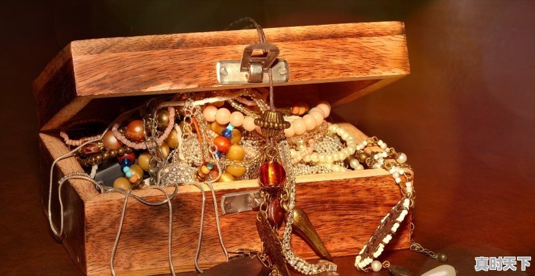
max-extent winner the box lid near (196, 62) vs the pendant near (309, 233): box lid
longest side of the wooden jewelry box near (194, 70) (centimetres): 19
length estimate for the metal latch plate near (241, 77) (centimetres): 4
